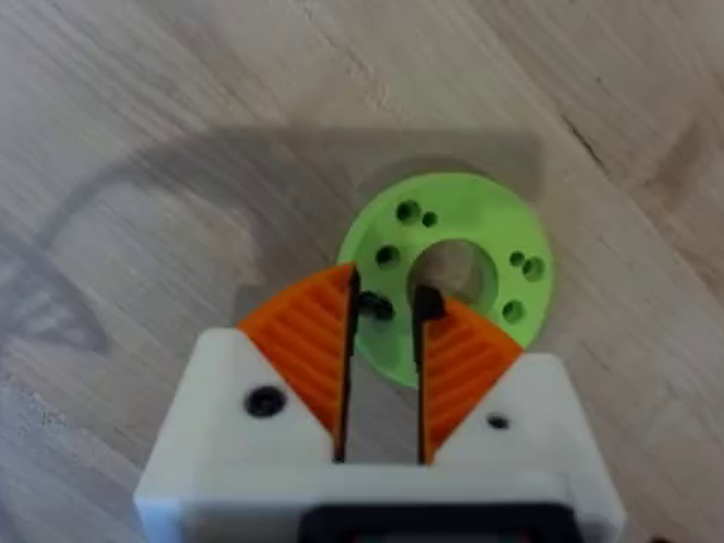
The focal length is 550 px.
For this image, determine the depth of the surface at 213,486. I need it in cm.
Around 11.3 cm.

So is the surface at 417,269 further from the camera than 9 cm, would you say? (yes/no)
yes

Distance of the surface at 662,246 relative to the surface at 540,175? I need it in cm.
About 7.0 cm.

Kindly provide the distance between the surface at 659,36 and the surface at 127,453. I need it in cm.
About 28.3 cm apart.

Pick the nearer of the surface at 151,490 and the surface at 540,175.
Closer: the surface at 151,490

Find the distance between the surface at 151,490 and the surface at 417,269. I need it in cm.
That's roughly 13.8 cm.

